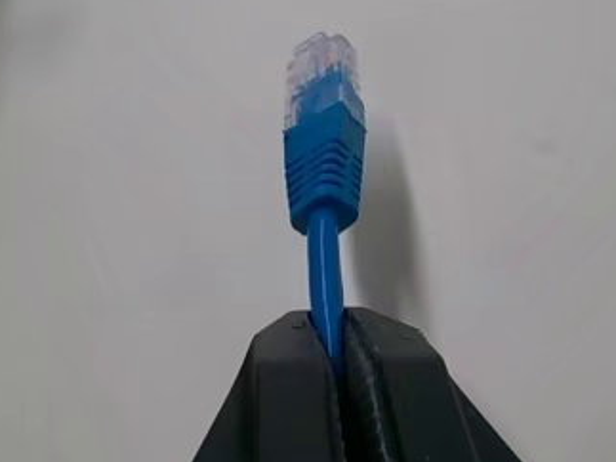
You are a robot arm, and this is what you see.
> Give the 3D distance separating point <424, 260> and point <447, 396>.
7 cm.
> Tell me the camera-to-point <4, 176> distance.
19 cm.
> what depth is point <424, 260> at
14 cm.
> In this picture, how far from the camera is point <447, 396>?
7 cm.
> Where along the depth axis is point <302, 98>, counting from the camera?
13 cm.
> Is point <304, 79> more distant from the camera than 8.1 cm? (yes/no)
Yes.
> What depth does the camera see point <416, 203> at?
15 cm.
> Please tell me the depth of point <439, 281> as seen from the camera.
14 cm.
